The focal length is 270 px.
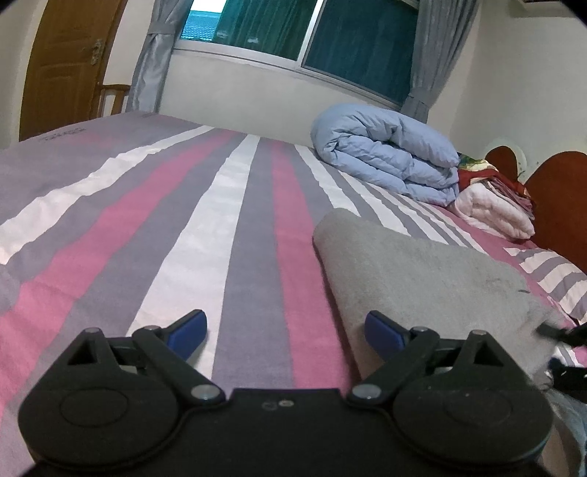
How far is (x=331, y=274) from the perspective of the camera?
22.3 centimetres

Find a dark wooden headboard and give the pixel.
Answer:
(557, 205)

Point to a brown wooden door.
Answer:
[62,62]

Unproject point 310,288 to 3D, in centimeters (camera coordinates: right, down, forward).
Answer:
(2.0, 3.2, 23.4)

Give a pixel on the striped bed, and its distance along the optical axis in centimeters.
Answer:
[183,219], 27.9 centimeters

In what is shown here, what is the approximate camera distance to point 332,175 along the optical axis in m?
0.693

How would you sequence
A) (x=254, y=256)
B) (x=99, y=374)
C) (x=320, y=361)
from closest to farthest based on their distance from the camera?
(x=99, y=374) < (x=320, y=361) < (x=254, y=256)

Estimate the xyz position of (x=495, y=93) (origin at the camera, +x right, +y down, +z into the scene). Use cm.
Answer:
(138.0, -104.7, 118.5)

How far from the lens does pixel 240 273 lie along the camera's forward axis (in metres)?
0.227

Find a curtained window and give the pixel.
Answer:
(293, 29)

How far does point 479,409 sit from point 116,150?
59.9cm

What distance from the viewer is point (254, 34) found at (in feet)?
4.155

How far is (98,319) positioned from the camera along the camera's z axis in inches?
5.42

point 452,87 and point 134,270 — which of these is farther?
point 452,87

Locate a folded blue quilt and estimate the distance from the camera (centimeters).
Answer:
(388, 154), 80.3 centimeters

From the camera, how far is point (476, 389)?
5.1 centimetres

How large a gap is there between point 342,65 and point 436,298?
176.1 centimetres

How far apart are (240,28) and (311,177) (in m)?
1.400

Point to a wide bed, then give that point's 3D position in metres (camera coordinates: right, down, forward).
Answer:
(154,228), at (-0.133, -0.023, 0.249)

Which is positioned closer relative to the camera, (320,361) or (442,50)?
(320,361)

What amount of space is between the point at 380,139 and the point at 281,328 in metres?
0.803

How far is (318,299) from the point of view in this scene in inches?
8.78

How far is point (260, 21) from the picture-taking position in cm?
122.6
